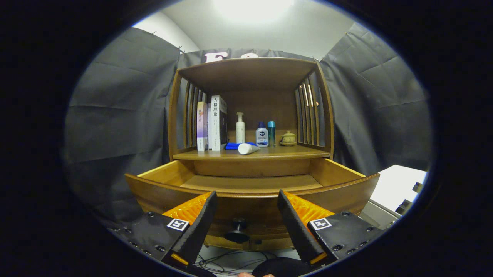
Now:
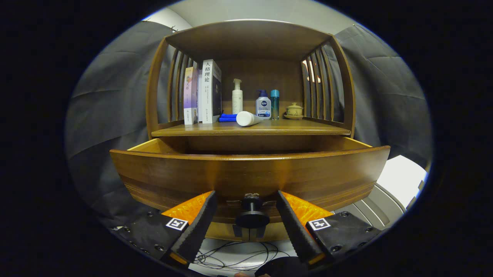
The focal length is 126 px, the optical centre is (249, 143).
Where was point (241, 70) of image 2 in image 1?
[243, 102]
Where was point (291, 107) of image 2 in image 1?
[285, 135]
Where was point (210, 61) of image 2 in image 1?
[217, 97]
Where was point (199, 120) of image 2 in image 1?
[209, 148]
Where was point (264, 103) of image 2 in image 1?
[262, 133]
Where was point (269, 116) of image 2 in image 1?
[267, 144]
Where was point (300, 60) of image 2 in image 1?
[294, 89]
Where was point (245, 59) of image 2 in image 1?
[246, 91]
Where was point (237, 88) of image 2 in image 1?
[240, 120]
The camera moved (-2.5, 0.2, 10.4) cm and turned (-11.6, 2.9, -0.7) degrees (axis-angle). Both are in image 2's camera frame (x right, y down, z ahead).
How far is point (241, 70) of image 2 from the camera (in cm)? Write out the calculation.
In image 1: (243, 102)
Lens distortion: too large to triangulate
Depth by eye ≈ 51.5 cm
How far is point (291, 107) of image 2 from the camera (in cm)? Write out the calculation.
In image 1: (285, 135)
Lens distortion: too large to triangulate
Depth by eye ≈ 47.8 cm
